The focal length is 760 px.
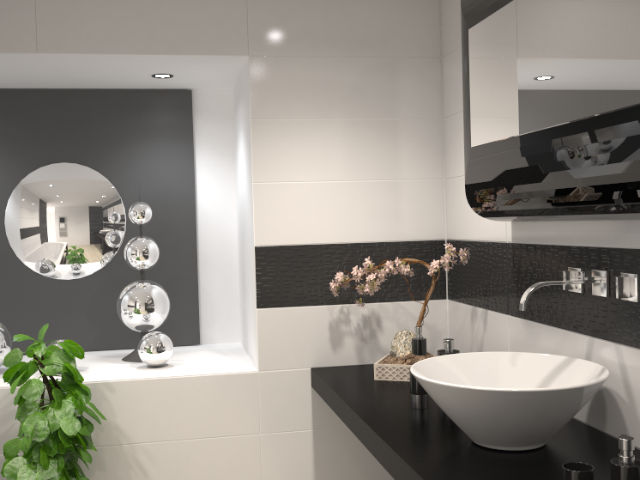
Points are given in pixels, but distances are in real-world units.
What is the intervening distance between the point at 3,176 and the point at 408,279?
7.10 ft

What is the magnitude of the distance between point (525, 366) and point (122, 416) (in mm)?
1762

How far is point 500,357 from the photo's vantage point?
249 cm

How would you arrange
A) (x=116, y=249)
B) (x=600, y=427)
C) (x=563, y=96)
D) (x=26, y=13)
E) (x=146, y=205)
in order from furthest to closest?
(x=116, y=249) → (x=146, y=205) → (x=26, y=13) → (x=600, y=427) → (x=563, y=96)

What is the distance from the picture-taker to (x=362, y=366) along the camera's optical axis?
344 cm

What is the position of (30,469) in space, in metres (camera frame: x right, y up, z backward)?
(-1.11, -0.87, -2.88)

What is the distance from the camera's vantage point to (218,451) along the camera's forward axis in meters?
3.36

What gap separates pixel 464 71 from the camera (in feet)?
8.61

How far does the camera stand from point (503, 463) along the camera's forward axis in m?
2.04

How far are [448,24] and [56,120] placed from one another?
207 cm

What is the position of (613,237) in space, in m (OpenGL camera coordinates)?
(0.85, 0.01, -2.22)

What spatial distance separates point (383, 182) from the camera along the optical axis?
348 cm

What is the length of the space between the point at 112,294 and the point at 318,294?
1266 millimetres

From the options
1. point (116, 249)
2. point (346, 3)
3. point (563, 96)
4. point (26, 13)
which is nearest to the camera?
point (563, 96)

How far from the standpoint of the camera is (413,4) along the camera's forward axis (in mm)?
3497

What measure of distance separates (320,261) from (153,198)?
116 cm

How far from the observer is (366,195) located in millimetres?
3470

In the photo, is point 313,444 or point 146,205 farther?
point 146,205

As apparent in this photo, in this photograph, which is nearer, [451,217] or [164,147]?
[451,217]

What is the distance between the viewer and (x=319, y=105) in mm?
3420

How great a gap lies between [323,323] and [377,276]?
33cm

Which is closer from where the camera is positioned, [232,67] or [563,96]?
[563,96]

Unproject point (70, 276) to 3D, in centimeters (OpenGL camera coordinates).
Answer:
(-132, -19, -400)
